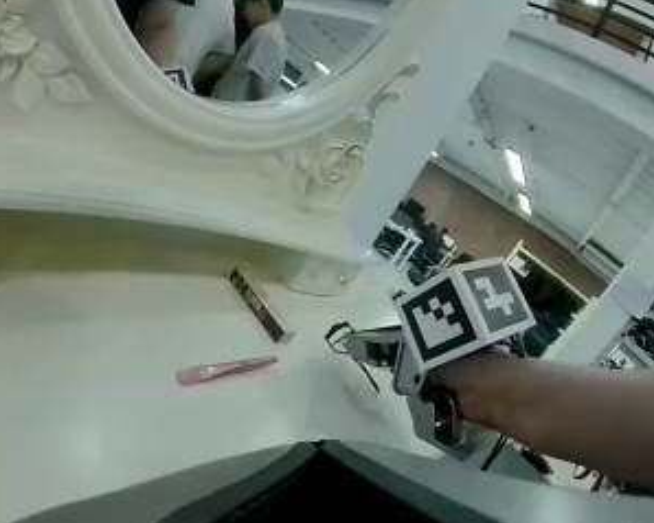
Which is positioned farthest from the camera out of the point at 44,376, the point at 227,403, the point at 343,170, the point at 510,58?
the point at 510,58

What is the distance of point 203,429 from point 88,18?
359 millimetres

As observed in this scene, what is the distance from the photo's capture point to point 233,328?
1.144 feet

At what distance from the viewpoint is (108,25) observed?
0.231 meters

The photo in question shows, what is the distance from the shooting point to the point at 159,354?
257 millimetres

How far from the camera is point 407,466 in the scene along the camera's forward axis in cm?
8.3

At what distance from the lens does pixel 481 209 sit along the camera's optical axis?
4.371m

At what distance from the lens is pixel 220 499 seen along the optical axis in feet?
0.211

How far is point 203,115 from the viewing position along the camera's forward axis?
0.351 metres

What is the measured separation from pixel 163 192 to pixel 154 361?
17.7 centimetres

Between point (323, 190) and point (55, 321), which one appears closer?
point (55, 321)

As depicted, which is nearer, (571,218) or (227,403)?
(227,403)

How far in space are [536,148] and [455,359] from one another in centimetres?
444.5

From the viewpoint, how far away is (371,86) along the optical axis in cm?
50.4

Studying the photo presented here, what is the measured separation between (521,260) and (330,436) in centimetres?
483.0

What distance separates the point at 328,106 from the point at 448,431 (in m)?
0.448

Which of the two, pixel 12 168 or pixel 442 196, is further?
pixel 442 196

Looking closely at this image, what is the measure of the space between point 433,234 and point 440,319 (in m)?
4.574

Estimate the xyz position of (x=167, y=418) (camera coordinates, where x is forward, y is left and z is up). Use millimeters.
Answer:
(210, 115, -113)

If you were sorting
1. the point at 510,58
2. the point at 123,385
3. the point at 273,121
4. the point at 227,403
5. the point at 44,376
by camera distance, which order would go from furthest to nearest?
the point at 510,58 > the point at 273,121 > the point at 227,403 > the point at 123,385 > the point at 44,376

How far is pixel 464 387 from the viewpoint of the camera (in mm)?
259

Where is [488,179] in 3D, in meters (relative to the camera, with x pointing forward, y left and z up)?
(4.243, -2.175, 1.129)

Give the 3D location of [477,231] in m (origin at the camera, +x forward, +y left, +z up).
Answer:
(4.394, -2.069, 0.425)
